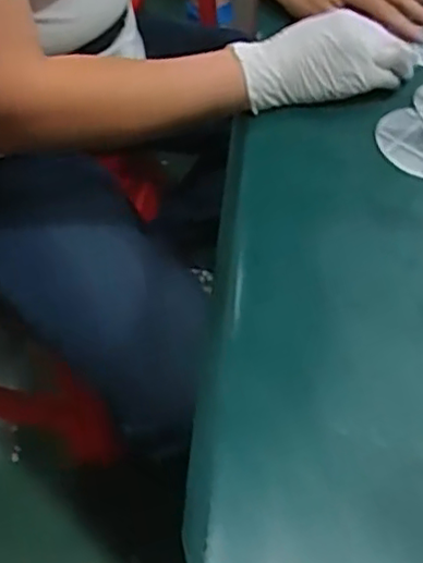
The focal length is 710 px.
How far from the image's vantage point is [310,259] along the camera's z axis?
0.536m

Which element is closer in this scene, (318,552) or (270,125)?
(318,552)

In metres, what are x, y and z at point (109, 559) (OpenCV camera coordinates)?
(-0.156, 0.422, 1.107)

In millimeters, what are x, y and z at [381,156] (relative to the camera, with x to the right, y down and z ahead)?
(150, -111, 624)

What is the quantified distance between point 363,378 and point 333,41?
32.3 centimetres

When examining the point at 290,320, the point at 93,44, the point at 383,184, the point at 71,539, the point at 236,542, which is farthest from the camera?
the point at 71,539

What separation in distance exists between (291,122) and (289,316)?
0.758 feet

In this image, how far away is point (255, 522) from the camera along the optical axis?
1.410 ft

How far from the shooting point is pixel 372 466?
0.454 m

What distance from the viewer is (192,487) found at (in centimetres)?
43.7

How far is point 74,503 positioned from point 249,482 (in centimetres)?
78.7

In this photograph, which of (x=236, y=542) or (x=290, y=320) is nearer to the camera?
(x=236, y=542)

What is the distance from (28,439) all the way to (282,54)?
0.820 m

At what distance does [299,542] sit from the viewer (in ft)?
1.398

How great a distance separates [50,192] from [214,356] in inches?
12.59

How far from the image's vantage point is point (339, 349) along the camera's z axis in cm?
49.7

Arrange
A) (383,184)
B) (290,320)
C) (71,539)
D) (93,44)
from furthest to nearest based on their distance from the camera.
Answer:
(71,539) > (93,44) > (383,184) > (290,320)

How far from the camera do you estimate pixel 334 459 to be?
456mm

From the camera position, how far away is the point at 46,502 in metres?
1.169

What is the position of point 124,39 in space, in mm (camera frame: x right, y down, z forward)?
(-93, -261, 741)

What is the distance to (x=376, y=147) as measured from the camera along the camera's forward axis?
0.630m

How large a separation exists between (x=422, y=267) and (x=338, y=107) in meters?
0.198

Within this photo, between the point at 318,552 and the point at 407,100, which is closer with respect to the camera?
the point at 318,552
